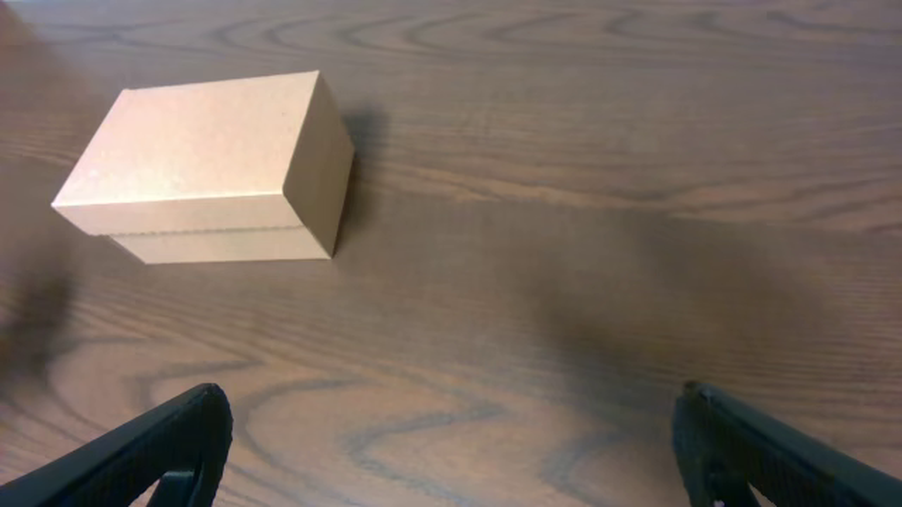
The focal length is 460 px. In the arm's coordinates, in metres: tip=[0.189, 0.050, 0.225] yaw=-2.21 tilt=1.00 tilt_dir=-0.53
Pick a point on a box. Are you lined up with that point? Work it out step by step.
Box: at (207, 180)
Where the gripper would land if lowered straight down: (507, 501)
Error right in the image ≈ -0.201 m
Error up in the image ≈ 0.200 m
Image right, in the arm's axes = (cos(yaw), sin(yaw)) = (cos(-2.21), sin(-2.21)) = (-0.597, -0.803)
Image up, in the arm's axes = (-sin(yaw), cos(yaw)) = (0.803, -0.597)
Move = error right × image right + error up × image up = -0.201 × (-0.597, -0.803) + 0.200 × (0.803, -0.597) = (0.281, 0.042) m
Goal = tip + move = (0.189, 0.050) + (0.281, 0.042) = (0.470, 0.092) m
Distance to move = √(0.281² + 0.042²) = 0.284 m
Lined up (within 0.02 m)? 0.284 ≥ 0.02, so no
